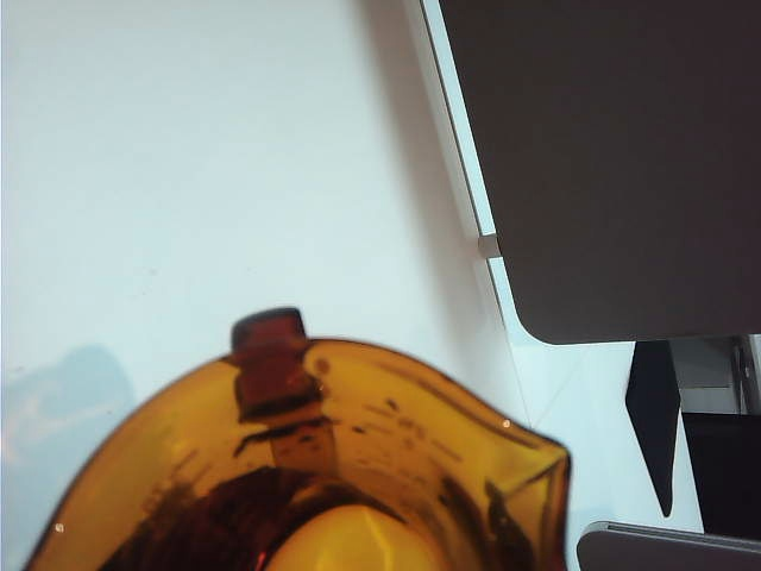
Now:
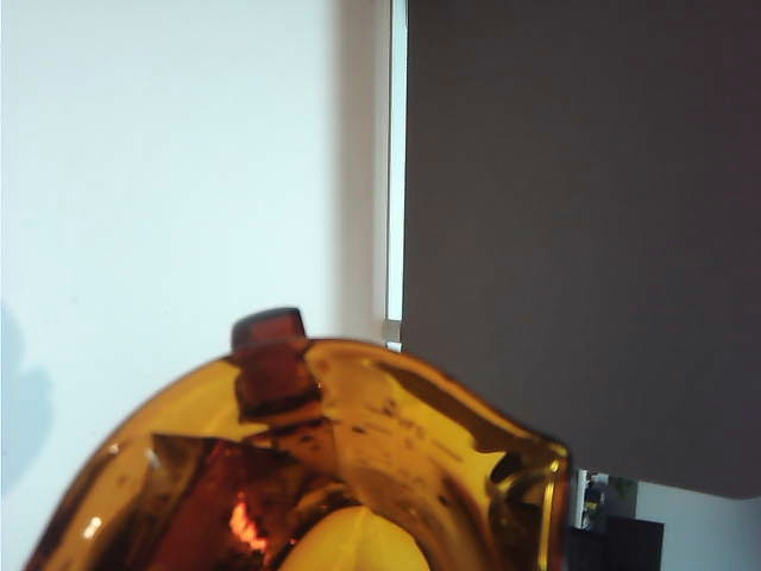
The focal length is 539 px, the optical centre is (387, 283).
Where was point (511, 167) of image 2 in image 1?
[570, 24]
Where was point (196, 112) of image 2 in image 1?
[215, 65]
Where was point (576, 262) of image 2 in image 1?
[672, 105]
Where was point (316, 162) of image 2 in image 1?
[357, 88]
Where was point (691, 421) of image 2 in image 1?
out of view
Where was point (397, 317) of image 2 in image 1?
[492, 231]
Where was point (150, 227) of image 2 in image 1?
[203, 189]
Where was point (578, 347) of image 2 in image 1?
[699, 201]
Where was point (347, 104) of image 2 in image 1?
[374, 19]
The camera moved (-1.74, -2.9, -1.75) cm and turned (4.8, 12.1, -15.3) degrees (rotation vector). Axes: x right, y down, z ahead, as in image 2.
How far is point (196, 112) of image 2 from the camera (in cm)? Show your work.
Match in image 1: (215, 65)
Lens distortion: small
Corrected for the turn = (215, 65) rotated by (-4.8, -12.1, 15.3) degrees = (152, 46)
Parallax in y = 46 - 112 = -66 px
Pixels from centre = 46 - 283 = -237 px
Depth = (focal length · move down - pixels from centre · move ahead) / parallax = (539 · (-2.9) - (-237) · (-1.75)) / (-66) = (-1563.1 - 414.75) / (-66) = -1977.85 / (-66) = 30.0 cm
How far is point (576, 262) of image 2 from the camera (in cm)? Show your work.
Match in image 1: (672, 105)
Lens distortion: small
Corrected for the turn = (672, 105) rotated by (-4.8, -12.1, 15.3) degrees = (563, 225)
Parallax in y = 225 - 262 = -37 px
Pixels from centre = 225 - 283 = -58 px
Depth = (focal length · move down - pixels from centre · move ahead) / parallax = (539 · (-2.9) - (-58) · (-1.75)) / (-37) = (-1563.1 - 101.5) / (-37) = -1664.6 / (-37) = 45.0 cm
